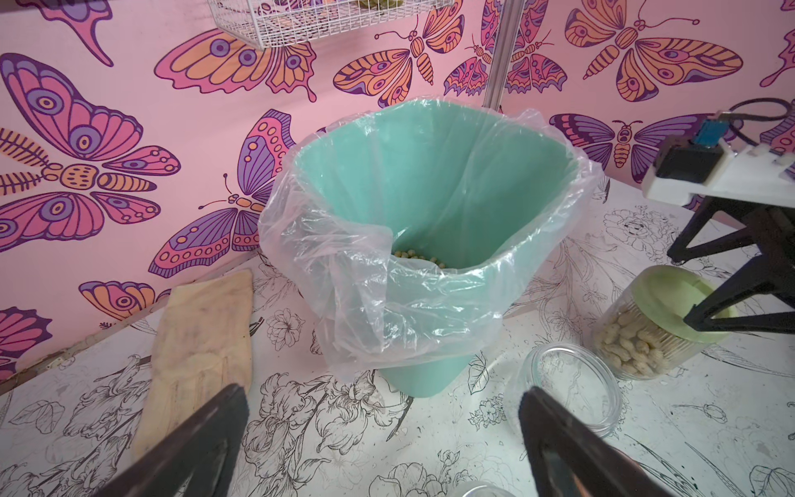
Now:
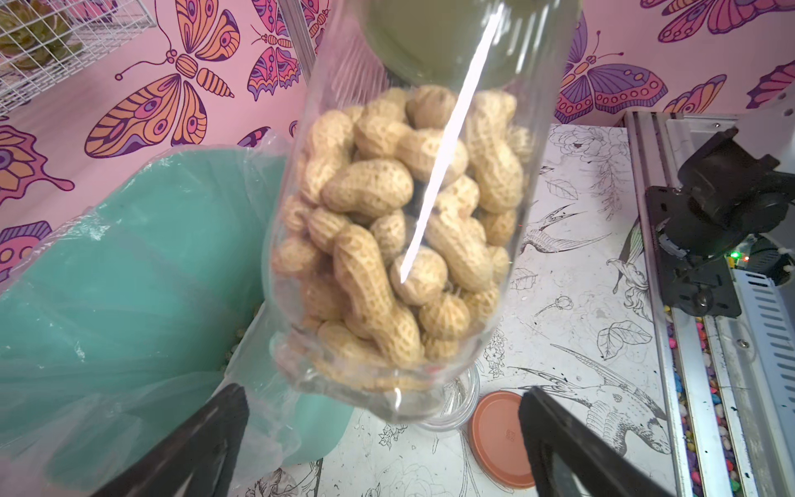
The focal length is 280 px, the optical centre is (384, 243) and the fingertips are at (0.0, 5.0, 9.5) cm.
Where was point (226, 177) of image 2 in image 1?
[458, 133]
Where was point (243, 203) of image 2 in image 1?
[454, 161]
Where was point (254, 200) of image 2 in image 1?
[471, 161]
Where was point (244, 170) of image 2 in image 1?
[487, 131]
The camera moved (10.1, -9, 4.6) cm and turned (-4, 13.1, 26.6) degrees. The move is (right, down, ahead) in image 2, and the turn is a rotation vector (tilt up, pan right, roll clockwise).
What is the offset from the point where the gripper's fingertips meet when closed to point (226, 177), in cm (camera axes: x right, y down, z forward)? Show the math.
Match in image 1: (458, 133)
Lens distortion: small
Corrected for the turn = (458, 133) rotated by (4, -13.1, -26.6) degrees = (334, 104)
Parallax in x = 334 − 226 = 108 px
Pixels from centre = 334 − 384 = -50 px
Depth = (focal length × move right − pixels from centre × move ahead) / parallax = (280 × 10.1 − (-50) × 4.6) / 108 = (2828 − (-230)) / 108 = 3058 / 108 = 28.3 cm
Right of the camera ≈ -16.0 cm
Down from the camera ≈ -6.2 cm
Offset = (right, down, depth) − fingertips = (-16.0, -6.2, 28.3) − (0.0, 5.0, 9.5) = (-16.0, -11.2, 18.8) cm
Between the fingers? no
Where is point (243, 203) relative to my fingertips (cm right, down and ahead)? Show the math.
Match in image 1: (454, 161)
Lens distortion: small
Corrected for the turn = (454, 161) rotated by (4, -13.1, -26.6) degrees = (343, 133)
Parallax in x = 343 − 243 = 100 px
Pixels from centre = 343 − 384 = -41 px
Depth = (focal length × move right − pixels from centre × move ahead) / parallax = (280 × 10.1 − (-41) × 4.6) / 100 = (2828 − (-188.6)) / 100 = 3016.6 / 100 = 30.2 cm
Right of the camera ≈ -15.2 cm
Down from the camera ≈ -4.0 cm
Offset = (right, down, depth) − fingertips = (-15.2, -4.0, 30.2) − (0.0, 5.0, 9.5) = (-15.2, -9.0, 20.7) cm
Between the fingers? no
